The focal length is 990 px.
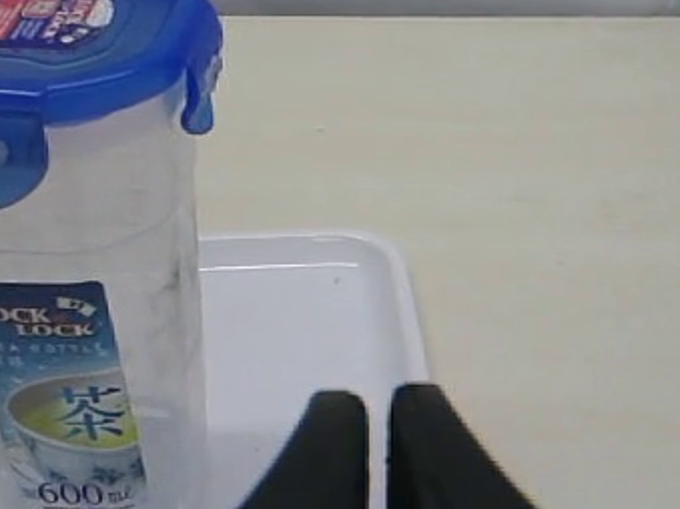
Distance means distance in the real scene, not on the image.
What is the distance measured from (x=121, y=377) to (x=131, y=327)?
0.058 ft

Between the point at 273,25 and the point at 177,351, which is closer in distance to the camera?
the point at 177,351

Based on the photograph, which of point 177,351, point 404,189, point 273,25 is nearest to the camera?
point 177,351

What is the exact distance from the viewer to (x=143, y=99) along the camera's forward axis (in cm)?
22.5

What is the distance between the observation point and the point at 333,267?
451 millimetres

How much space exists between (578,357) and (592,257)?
0.235 ft

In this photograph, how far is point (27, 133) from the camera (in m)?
0.21

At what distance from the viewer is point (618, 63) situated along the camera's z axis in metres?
0.63

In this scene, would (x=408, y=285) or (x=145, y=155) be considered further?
(x=408, y=285)

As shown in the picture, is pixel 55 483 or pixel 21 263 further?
pixel 55 483

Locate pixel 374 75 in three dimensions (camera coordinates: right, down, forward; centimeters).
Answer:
(2.1, -11.2, 61.3)

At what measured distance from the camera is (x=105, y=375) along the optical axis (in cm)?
27.2

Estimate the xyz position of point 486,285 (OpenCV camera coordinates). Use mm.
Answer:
(66, 14, 443)

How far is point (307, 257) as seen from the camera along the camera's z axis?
453 millimetres

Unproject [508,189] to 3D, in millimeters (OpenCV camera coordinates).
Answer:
(87, -34, 508)

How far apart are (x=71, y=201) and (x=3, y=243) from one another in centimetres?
2.1

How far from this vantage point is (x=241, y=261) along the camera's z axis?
0.45 meters

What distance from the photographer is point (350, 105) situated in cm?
58.0

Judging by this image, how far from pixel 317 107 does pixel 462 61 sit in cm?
11.2

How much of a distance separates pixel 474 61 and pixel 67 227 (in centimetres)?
43.8

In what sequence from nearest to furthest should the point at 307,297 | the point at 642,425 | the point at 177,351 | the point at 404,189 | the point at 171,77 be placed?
the point at 171,77 → the point at 177,351 → the point at 642,425 → the point at 307,297 → the point at 404,189

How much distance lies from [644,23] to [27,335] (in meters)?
0.55

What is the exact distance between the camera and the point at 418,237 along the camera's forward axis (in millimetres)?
473
